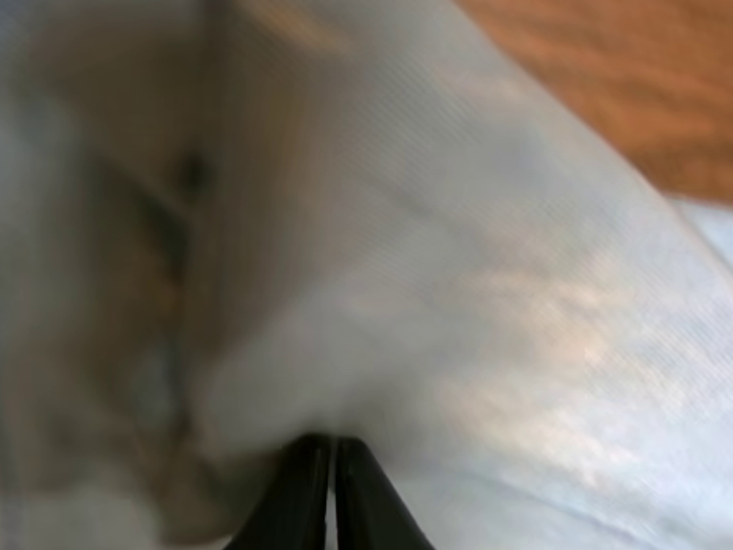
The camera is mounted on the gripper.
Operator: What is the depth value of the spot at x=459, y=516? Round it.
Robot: 11cm
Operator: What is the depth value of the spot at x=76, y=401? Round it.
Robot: 8cm
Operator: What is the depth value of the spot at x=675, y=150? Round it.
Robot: 10cm
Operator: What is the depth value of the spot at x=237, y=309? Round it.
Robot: 9cm
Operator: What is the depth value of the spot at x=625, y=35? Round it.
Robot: 9cm
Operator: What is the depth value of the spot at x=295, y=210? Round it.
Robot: 9cm
